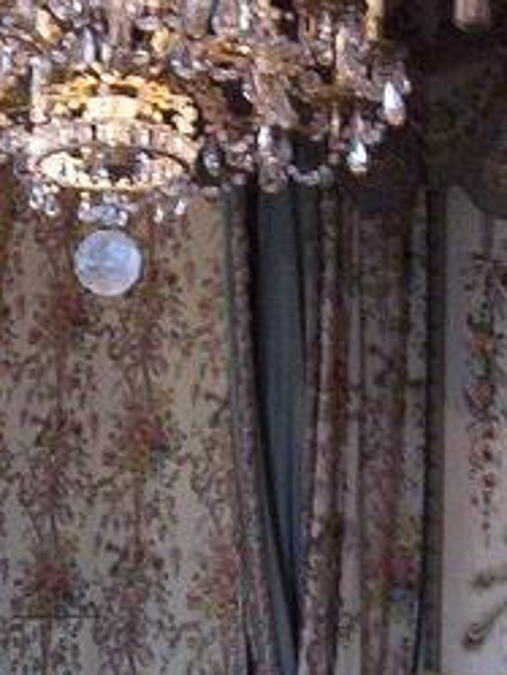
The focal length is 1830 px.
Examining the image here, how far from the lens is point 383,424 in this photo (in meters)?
4.81

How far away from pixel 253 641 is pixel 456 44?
1654 millimetres

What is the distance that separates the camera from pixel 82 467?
592cm

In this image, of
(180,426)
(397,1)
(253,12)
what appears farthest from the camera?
(180,426)

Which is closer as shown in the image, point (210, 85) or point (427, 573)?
point (210, 85)

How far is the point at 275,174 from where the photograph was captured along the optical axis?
336 cm

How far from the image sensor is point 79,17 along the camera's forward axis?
291 centimetres

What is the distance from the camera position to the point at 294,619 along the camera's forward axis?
15.4 ft

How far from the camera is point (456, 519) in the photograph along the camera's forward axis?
16.3 feet

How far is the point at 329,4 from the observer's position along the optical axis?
2982 millimetres

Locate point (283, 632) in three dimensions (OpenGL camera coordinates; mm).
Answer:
(76, -757, -4666)

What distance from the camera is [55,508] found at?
5.96 m

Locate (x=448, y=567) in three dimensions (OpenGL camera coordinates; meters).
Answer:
(0.53, -0.63, -4.97)

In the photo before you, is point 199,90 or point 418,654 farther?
point 418,654

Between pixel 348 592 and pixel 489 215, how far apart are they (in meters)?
1.13

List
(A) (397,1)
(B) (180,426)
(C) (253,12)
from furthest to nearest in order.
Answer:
(B) (180,426), (A) (397,1), (C) (253,12)

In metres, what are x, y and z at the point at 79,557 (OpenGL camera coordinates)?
(-0.56, -0.71, -5.88)

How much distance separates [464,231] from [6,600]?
2.04 meters

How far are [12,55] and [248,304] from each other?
1.65m

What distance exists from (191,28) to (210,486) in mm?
2797

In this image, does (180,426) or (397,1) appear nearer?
(397,1)

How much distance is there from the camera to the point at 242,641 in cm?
473

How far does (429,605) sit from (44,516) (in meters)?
1.56
